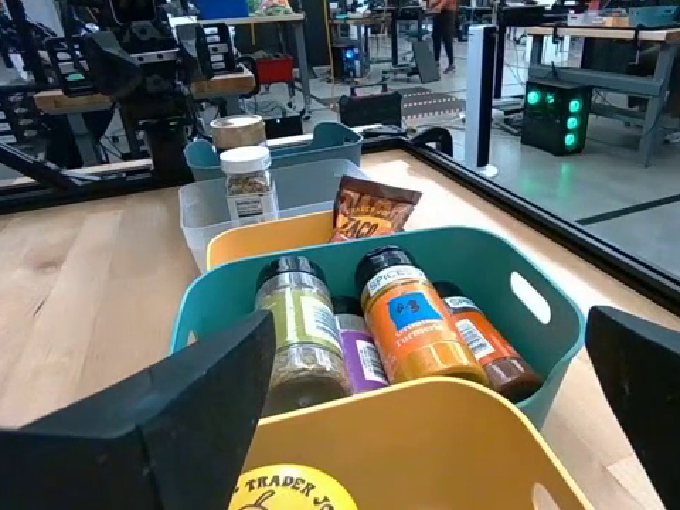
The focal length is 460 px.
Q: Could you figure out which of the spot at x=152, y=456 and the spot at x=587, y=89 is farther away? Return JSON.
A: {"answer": "spot at x=587, y=89"}
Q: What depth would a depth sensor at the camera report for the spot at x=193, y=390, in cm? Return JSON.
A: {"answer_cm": 7.6}
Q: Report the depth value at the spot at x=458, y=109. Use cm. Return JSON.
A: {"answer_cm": 439.0}
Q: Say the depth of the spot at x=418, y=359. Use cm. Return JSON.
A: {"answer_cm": 22.2}
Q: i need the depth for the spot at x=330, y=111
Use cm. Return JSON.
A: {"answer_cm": 423.9}
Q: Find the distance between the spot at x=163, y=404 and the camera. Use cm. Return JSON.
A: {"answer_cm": 6.8}
